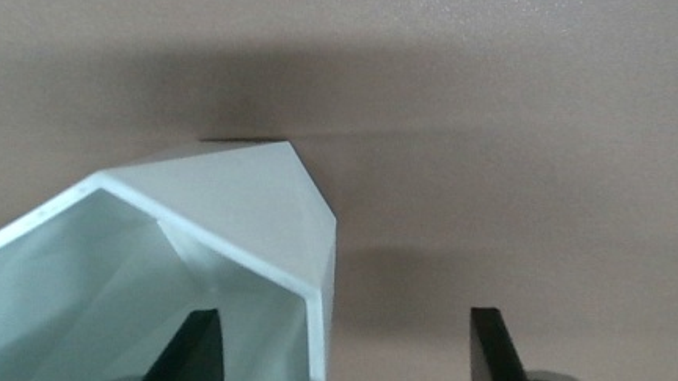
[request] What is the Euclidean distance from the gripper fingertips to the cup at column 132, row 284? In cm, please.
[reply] Estimated at 7.1 centimetres.
